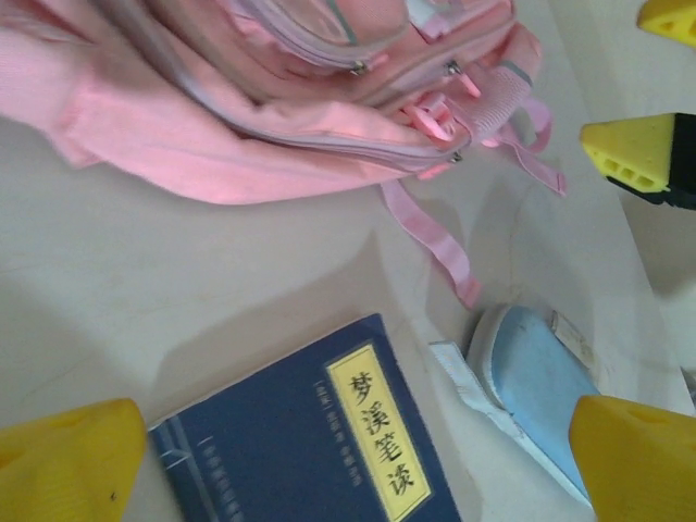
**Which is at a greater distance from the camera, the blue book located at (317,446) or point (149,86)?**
The blue book located at (317,446).

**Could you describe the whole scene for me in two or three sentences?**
A pink bag with zippers and dangling straps lies across the top of a pale surface. Below it are a dark blue book with a yellow title panel and a light blue, rounded item with a whitish edge. Yellow gripper tips, one with a black part, reach in from the sides.

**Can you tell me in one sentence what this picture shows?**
A pink backpack, a dark blue book with a Chinese title and a light blue case-like item lie on a pale surface, with yellow gripper tips at the edges of the view.

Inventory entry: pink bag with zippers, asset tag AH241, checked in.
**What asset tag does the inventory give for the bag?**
The bag's asset tag is AH241.

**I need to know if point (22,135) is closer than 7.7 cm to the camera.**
No.

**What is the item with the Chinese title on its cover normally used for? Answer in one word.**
Reading

